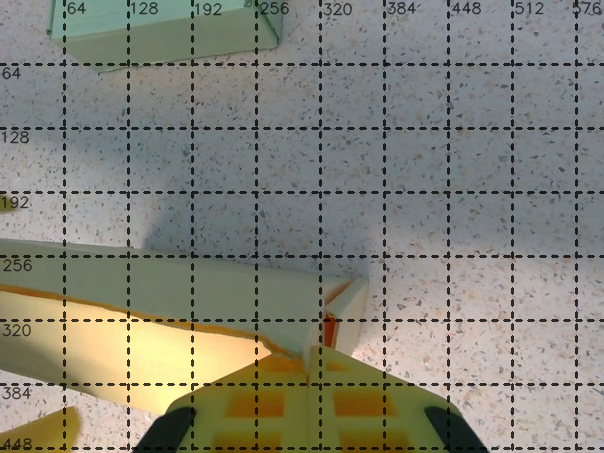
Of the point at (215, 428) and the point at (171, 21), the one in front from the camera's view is the point at (215, 428).
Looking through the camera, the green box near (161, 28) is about 0.219 m away.
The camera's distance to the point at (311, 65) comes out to 0.228 m.
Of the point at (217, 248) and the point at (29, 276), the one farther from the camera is the point at (217, 248).
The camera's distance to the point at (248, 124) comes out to 0.237 m.
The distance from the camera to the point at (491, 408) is 0.184 m.
